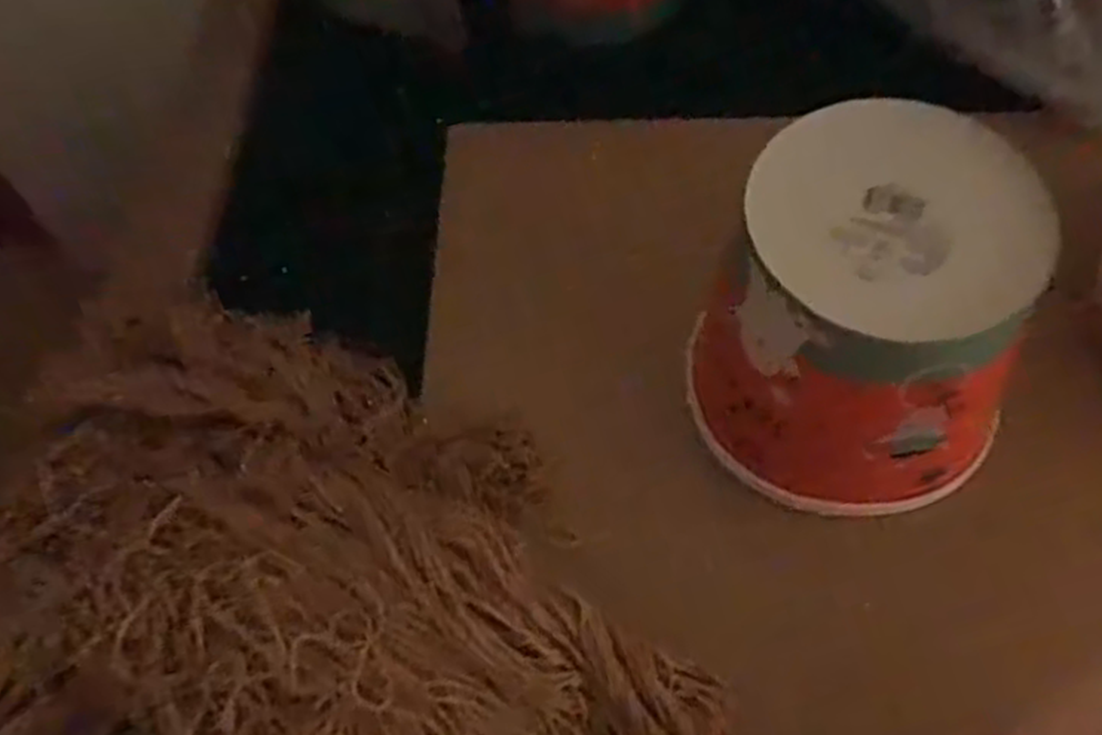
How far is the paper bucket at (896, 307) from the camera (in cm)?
41.3
